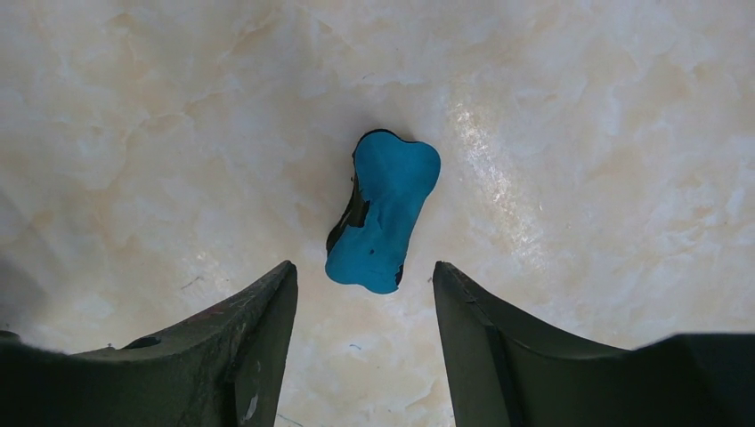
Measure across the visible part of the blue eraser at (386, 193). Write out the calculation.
Actual size: about 6.9 cm
Edge pixels: (357, 283), (403, 141)
Apparent size = sqrt((403 - 357)^2 + (283 - 141)^2) = 149 px
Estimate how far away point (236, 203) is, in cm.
18.8
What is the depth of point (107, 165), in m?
0.181
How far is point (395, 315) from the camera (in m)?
0.209
